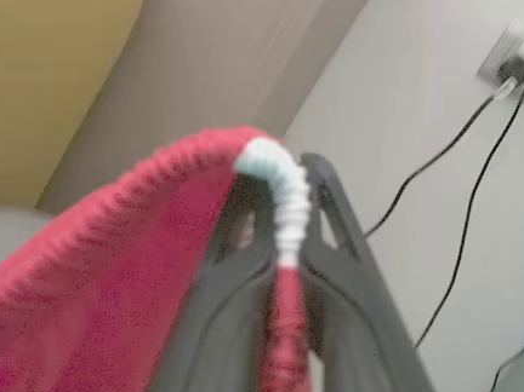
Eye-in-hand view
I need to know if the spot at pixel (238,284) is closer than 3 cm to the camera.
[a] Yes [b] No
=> b
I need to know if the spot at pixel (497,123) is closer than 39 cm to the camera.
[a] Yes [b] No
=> b
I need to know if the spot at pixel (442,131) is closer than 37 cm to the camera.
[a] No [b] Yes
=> a
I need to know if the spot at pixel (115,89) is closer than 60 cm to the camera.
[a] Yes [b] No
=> b
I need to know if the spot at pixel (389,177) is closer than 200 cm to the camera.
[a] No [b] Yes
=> b
